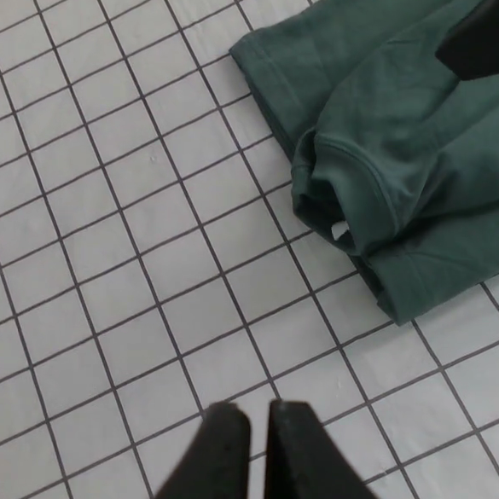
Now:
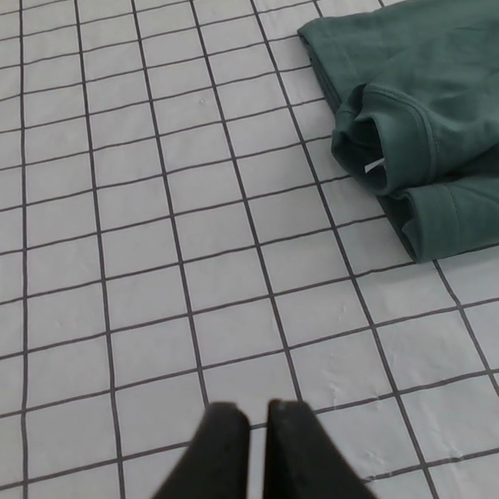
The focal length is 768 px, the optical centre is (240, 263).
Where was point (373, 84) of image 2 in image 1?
[322, 133]
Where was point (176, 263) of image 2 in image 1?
[176, 357]
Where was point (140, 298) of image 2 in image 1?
[153, 404]
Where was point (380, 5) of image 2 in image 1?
[306, 2]
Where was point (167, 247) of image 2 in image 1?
[163, 342]
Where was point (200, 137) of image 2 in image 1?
[162, 204]
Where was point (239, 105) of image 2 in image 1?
[191, 157]
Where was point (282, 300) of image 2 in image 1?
[282, 384]
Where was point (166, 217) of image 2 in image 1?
[153, 307]
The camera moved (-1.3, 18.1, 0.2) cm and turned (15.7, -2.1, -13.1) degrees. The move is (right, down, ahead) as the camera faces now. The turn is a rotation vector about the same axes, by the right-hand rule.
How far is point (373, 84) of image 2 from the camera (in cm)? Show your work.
In image 1: (322, 133)
Lens distortion: small
With the camera's turn undone = (322, 133) rotated by (-15.7, 2.1, 13.1) degrees = (353, 368)
Disparity in y = 368 - 84 = 284 px
Pixels from centre = 368 - 263 = 105 px
Depth = (focal length · move down - pixels from centre · move ahead) / disparity = (768 · 18.1 - 105 · 0.2) / 284 = (13900.8 - 21) / 284 = 13879.8 / 284 = 48.9 cm
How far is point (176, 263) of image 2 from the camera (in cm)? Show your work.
In image 1: (176, 357)
Lens distortion: small
With the camera's turn undone = (176, 357) rotated by (-15.7, 2.1, 13.1) degrees = (154, 566)
Disparity in y = 566 - 263 = 303 px
Pixels from centre = 566 - 263 = 303 px
Depth = (focal length · move down - pixels from centre · move ahead) / disparity = (768 · 18.1 - 303 · 0.2) / 303 = (13900.8 - 60.6) / 303 = 13840.2 / 303 = 45.7 cm
